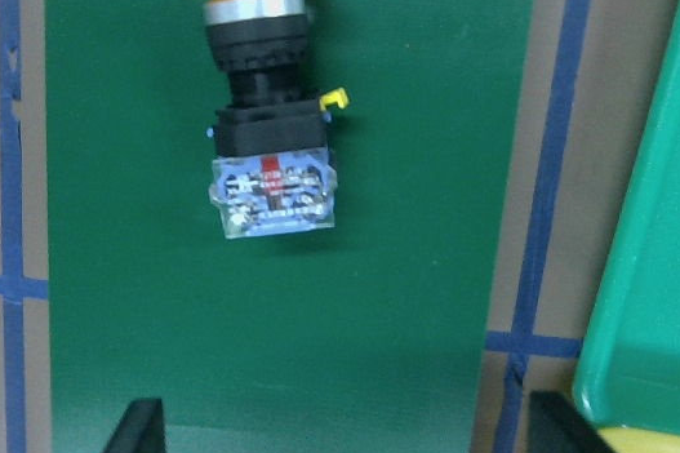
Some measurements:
The separation between the fingertips and the green tray located at (644, 365) measures eighteen centimetres.
